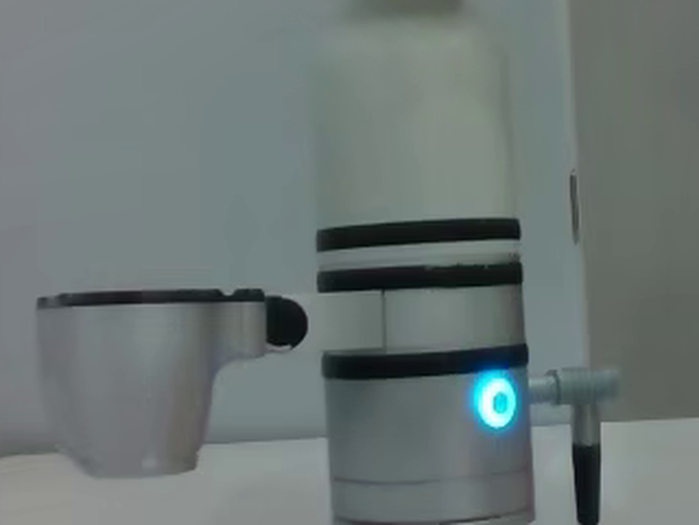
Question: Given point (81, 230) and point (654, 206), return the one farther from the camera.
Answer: point (654, 206)

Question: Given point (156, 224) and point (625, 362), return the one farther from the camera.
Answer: point (625, 362)

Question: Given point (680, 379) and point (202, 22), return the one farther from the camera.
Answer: point (680, 379)

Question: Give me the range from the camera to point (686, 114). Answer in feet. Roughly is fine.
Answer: 6 feet

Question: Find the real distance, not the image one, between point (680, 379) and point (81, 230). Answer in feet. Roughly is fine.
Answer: 5 feet

